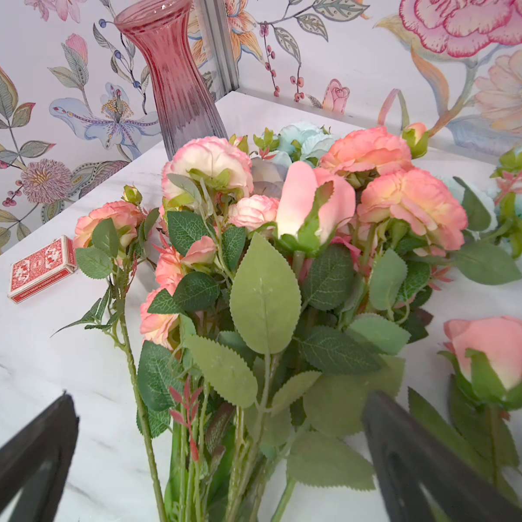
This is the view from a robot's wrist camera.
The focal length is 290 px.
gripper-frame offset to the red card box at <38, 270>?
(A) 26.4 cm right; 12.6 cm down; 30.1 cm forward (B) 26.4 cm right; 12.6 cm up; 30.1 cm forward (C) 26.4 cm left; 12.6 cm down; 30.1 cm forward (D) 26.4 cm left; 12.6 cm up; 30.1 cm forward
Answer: (C) 26.4 cm left; 12.6 cm down; 30.1 cm forward
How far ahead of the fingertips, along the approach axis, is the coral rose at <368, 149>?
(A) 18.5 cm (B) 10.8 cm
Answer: (A) 18.5 cm
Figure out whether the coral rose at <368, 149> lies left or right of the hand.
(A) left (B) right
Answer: (B) right
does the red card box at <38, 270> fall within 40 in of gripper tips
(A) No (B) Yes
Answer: (B) Yes
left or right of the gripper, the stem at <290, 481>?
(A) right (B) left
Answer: (A) right
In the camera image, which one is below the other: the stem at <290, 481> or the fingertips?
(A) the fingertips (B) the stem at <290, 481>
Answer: (B) the stem at <290, 481>
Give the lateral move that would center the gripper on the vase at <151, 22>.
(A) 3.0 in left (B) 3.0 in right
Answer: (A) 3.0 in left
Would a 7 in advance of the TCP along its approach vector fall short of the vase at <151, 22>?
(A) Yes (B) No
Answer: (A) Yes
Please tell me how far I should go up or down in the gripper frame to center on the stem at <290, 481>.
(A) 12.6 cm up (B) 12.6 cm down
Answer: (B) 12.6 cm down
